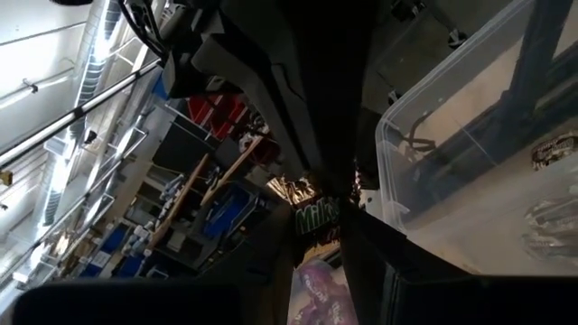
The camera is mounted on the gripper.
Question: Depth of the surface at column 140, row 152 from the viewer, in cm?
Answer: 469.6

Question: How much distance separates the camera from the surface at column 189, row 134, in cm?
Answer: 366.3

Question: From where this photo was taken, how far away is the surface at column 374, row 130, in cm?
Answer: 35.9

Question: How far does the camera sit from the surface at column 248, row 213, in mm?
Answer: 2392

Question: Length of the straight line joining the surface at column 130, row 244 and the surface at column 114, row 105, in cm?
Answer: 233.4

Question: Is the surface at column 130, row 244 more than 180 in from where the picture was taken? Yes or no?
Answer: No

